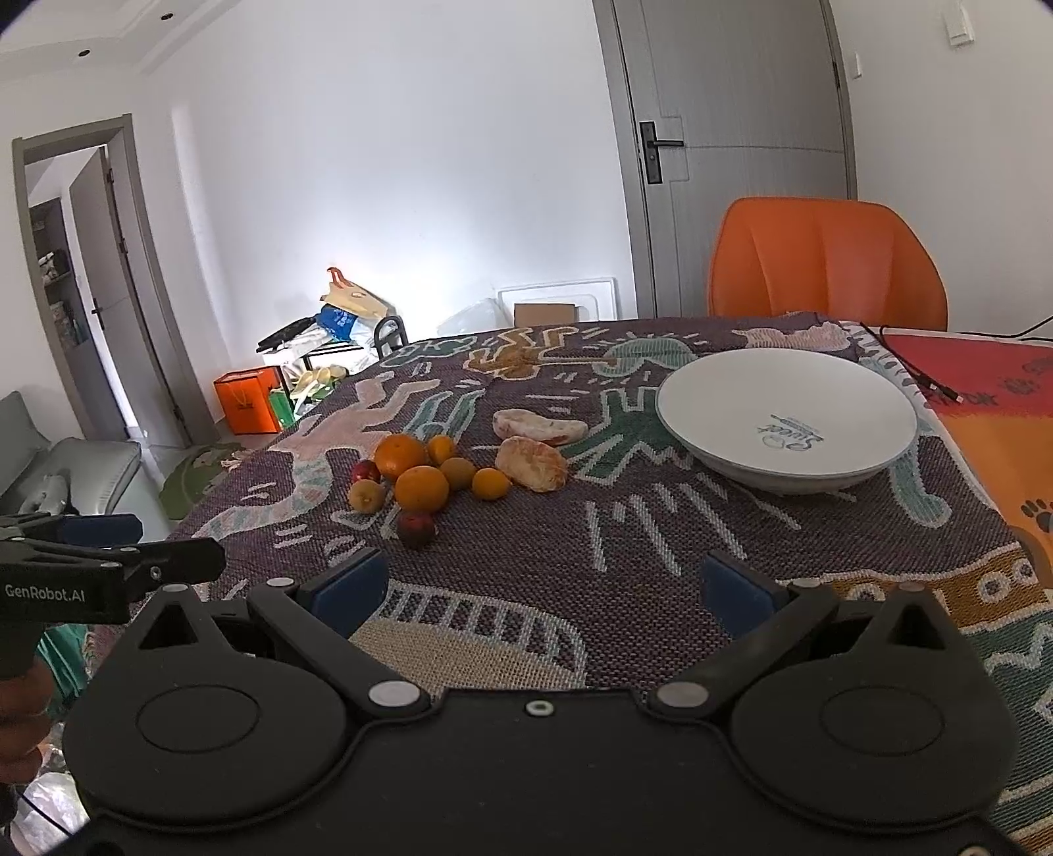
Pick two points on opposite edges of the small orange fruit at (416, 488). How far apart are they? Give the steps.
True size: about 4.0 cm
Opposite edges: (394, 486), (449, 491)
Apparent size = sqrt((449 - 394)^2 + (491 - 486)^2) = 55 px
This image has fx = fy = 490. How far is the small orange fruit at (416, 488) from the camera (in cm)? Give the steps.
Distance from the camera = focal length * true size / apparent size = 490 * 4.0 / 55 = 35.6 cm
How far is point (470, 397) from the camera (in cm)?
50.4
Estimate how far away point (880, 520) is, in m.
0.254
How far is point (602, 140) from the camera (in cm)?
152.3
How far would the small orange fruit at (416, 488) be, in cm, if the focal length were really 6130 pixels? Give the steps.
Distance from the camera = focal length * true size / apparent size = 6130 * 4.0 / 55 = 445.8 cm
